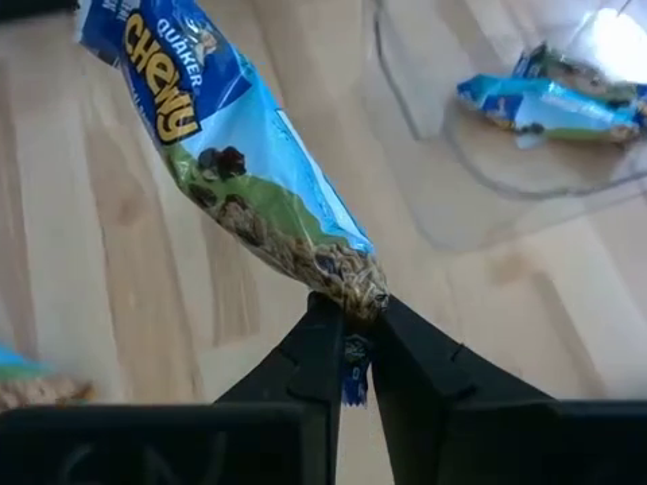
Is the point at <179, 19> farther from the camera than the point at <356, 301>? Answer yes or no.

Yes.

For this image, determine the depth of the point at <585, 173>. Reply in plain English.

Estimated at 30.0 cm.

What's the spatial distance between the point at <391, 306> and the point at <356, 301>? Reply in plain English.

Approximately 0.8 cm.

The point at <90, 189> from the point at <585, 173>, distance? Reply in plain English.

That's roughly 33.3 cm.

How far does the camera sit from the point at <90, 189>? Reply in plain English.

Estimated at 28.6 cm.

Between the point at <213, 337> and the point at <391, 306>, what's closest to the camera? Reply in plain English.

The point at <391, 306> is the nearer one.

